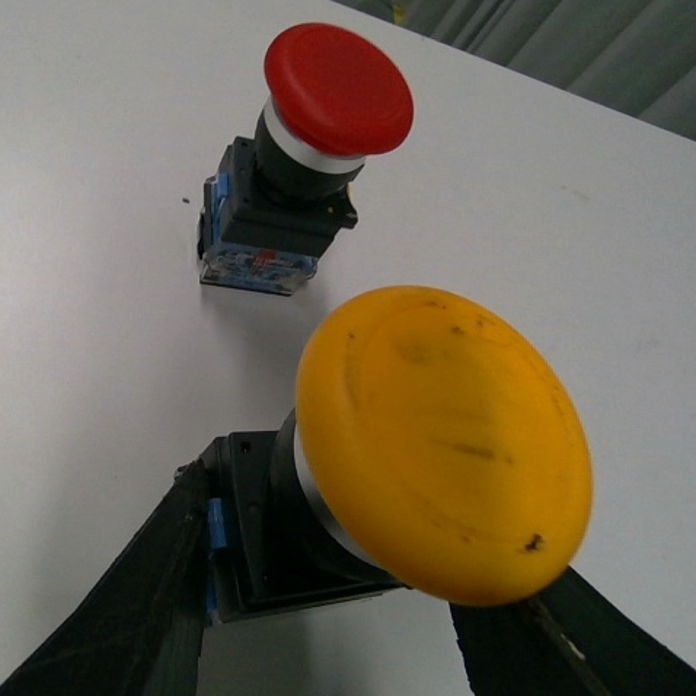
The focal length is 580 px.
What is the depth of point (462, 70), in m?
0.289
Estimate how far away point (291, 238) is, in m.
0.163
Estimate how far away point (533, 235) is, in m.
0.254
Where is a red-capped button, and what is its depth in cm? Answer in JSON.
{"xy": [309, 137], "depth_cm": 12.8}
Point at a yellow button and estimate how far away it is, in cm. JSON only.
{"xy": [437, 433], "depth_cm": 6.2}
